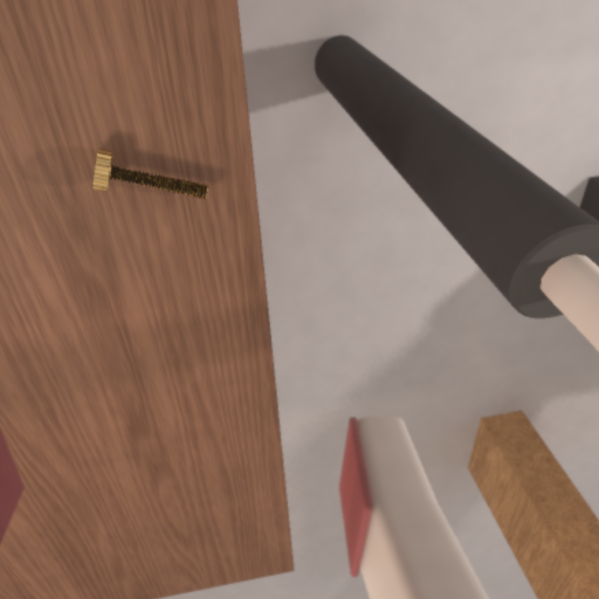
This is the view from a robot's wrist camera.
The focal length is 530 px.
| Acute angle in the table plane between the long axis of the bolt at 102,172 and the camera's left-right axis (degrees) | 19 degrees |
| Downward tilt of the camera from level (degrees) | 51 degrees |
